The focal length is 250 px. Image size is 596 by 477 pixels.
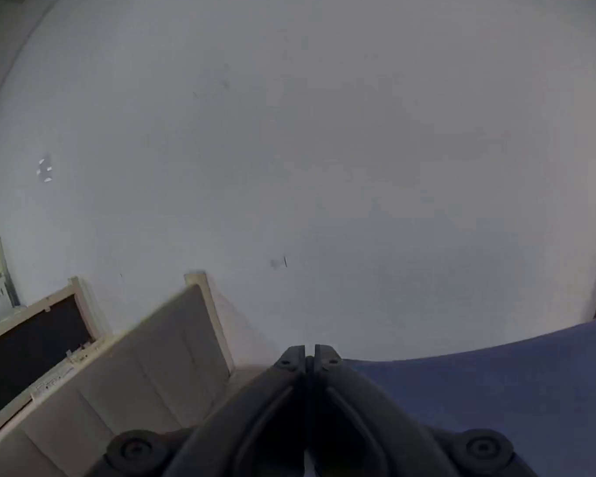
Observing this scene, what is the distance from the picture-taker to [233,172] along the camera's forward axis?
0.666m

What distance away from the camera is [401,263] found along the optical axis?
61.4cm

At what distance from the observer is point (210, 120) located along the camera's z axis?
646mm

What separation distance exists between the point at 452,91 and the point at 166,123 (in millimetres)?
834

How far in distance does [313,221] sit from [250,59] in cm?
49.3

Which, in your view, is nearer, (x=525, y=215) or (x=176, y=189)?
(x=525, y=215)

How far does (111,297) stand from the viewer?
986mm

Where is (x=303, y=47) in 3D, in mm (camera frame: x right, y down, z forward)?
(9, -505, 531)

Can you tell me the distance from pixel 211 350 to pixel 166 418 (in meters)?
0.268

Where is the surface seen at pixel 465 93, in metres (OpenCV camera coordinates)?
(0.411, -0.367, 0.459)

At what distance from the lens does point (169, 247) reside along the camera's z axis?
793 mm

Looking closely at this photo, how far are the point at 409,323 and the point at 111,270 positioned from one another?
121.6cm

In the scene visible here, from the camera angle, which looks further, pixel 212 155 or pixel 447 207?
pixel 212 155

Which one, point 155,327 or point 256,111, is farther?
point 256,111

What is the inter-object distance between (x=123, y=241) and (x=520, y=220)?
1.358 metres

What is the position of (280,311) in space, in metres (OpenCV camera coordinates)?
(-0.054, 0.223, 0.743)

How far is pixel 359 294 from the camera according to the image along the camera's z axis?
0.665 m

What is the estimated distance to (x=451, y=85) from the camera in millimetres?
464

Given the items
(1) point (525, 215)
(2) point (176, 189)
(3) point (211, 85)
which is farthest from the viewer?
(2) point (176, 189)

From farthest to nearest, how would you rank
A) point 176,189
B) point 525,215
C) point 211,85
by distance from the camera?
point 176,189
point 211,85
point 525,215

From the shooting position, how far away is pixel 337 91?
1.788 ft

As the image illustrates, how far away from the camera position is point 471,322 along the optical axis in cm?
59.8

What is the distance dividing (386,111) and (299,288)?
0.531m
